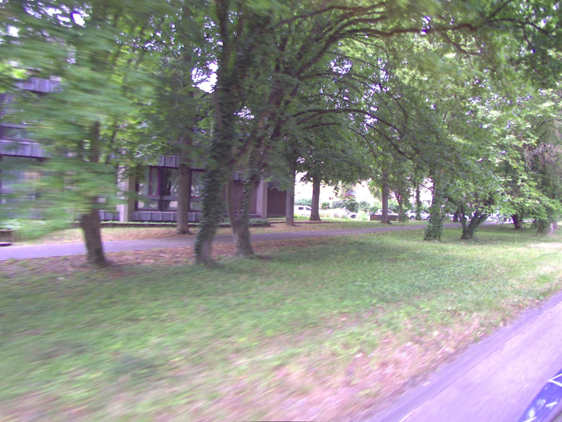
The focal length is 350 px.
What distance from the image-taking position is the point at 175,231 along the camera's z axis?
1598 cm

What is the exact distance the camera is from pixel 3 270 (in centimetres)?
745

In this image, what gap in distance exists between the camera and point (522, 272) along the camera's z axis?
7.49 m

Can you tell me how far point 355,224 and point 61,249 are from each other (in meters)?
18.8

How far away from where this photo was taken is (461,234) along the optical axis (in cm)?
1944

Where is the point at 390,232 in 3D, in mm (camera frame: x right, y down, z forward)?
(5766, 1119, 18452)

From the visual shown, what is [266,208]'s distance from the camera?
33325 millimetres

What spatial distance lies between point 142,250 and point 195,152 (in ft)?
21.0

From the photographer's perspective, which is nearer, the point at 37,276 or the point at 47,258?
the point at 37,276

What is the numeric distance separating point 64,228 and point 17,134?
749 inches

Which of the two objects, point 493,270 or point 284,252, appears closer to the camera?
point 493,270

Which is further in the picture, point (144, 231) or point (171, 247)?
point (144, 231)

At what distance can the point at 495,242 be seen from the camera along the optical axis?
14665 millimetres

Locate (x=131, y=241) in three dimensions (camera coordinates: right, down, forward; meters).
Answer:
(-5.20, 1.03, 12.11)

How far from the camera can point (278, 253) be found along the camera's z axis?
11216 millimetres

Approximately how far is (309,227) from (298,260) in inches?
449

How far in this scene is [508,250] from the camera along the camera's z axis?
38.8 feet

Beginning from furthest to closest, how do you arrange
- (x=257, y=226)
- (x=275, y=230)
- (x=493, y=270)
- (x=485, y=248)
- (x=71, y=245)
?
(x=257, y=226) → (x=275, y=230) → (x=485, y=248) → (x=71, y=245) → (x=493, y=270)

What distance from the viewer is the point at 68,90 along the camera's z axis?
267 centimetres

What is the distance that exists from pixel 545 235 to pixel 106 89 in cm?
2098

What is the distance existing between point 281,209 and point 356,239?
1932 centimetres

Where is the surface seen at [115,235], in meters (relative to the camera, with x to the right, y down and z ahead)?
(-6.90, 0.99, 14.51)

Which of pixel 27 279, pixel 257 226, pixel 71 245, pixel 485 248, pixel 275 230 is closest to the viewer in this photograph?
pixel 27 279
